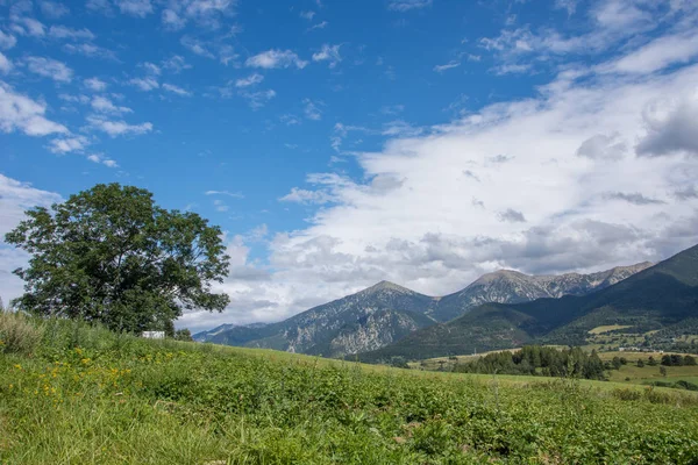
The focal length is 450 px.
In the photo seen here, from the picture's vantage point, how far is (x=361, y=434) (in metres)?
6.27

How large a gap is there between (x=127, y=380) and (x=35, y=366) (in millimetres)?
2295

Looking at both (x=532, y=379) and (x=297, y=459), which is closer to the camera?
(x=297, y=459)

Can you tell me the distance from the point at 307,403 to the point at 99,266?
120 ft

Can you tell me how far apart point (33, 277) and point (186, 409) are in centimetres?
3513

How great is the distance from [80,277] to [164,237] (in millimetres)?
7276

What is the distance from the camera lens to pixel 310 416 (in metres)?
8.03

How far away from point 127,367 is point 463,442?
9.62 m

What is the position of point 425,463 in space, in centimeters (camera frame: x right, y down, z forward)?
(103, 313, 616)

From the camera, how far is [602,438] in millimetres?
8797

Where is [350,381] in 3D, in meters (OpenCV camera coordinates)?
(0.05, 3.97, 12.05)

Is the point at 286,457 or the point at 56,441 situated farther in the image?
the point at 56,441

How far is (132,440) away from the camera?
5883mm

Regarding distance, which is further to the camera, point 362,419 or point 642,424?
point 642,424

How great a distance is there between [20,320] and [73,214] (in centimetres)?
2862

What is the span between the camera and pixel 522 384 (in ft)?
113

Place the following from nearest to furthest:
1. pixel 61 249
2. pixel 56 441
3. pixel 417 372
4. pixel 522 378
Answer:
pixel 56 441 → pixel 417 372 → pixel 61 249 → pixel 522 378

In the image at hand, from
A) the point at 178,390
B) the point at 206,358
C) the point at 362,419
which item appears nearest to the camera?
the point at 362,419

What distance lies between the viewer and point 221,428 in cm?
714

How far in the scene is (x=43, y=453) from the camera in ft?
18.1

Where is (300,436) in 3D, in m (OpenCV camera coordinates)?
(-0.63, 2.68, 5.96)

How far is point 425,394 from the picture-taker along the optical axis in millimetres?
10945

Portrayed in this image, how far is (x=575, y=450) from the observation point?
7625 mm
